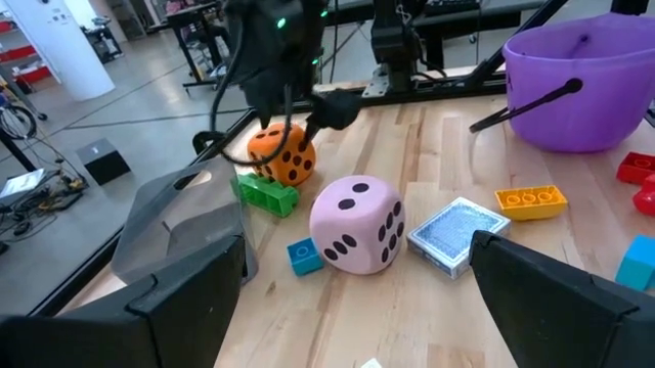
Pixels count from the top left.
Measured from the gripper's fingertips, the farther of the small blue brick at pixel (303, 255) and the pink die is the small blue brick.
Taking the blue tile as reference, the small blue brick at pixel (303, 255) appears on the left side in the photo.
